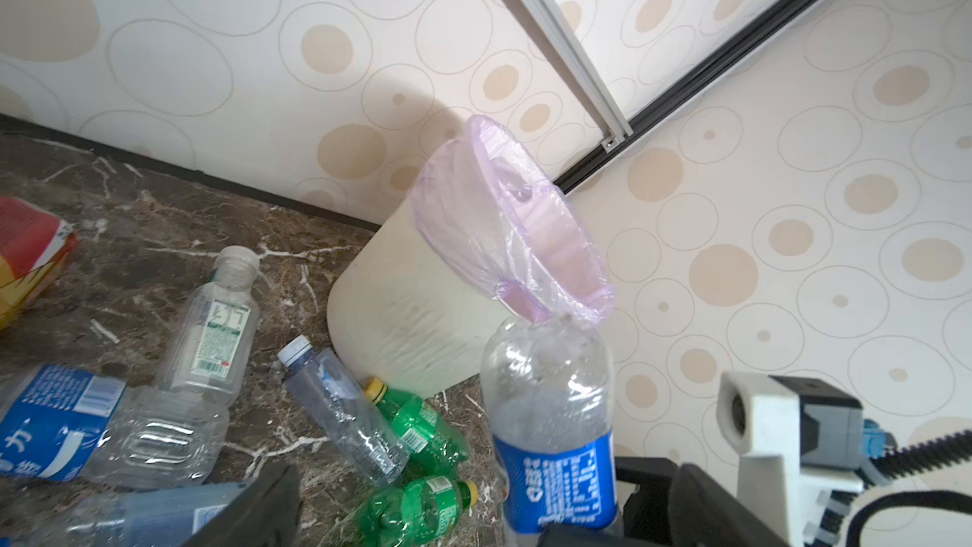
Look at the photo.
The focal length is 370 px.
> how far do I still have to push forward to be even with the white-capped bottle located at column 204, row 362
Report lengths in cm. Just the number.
19.1
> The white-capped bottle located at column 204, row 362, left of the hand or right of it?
left
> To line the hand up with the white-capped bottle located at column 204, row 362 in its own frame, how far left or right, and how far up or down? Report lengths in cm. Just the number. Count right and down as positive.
[-23.2, 11.8]
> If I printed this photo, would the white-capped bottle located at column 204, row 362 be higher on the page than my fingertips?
yes
